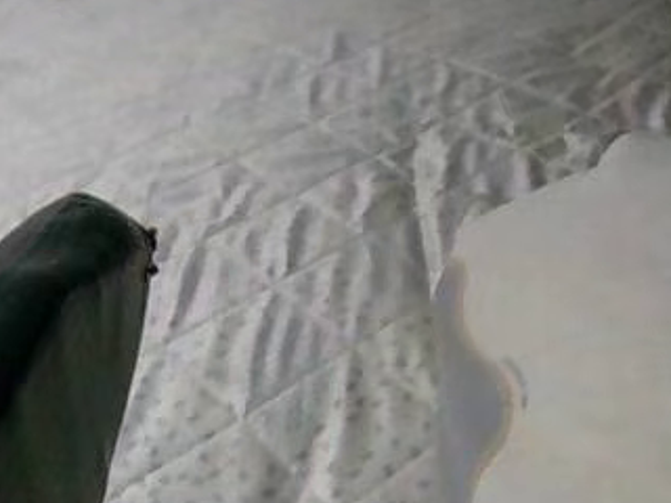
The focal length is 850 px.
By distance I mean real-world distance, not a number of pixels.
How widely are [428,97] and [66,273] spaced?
82.0 cm

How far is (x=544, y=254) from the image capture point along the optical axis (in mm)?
463

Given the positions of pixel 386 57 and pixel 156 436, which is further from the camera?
pixel 386 57

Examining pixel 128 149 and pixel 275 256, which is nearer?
pixel 275 256

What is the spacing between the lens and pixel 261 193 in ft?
2.537

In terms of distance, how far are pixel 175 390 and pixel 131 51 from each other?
593mm

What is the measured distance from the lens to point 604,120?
80.2 centimetres

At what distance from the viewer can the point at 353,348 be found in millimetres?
607

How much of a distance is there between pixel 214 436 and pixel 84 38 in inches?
28.26

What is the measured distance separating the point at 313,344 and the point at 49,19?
0.778m

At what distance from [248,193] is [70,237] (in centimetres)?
69.3

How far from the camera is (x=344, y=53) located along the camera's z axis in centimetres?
97.6

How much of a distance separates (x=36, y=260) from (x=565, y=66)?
2.871 ft

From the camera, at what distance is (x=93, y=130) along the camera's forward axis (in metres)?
0.905

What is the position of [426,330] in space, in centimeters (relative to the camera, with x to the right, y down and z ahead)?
(6.5, 5.6, 61.4)

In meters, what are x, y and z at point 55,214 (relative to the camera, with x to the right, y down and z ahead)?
(-0.030, -0.004, 0.093)

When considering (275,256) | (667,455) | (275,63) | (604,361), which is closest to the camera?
(667,455)

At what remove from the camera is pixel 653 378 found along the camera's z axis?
1.130 ft

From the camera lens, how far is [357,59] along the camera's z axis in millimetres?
958

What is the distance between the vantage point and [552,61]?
901mm

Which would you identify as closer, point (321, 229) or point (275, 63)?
point (321, 229)

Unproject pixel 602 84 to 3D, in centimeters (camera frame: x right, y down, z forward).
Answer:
(27.0, -16.8, 84.9)

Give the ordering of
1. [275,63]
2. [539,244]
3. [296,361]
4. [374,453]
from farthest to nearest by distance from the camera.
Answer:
1. [275,63]
2. [296,361]
3. [374,453]
4. [539,244]
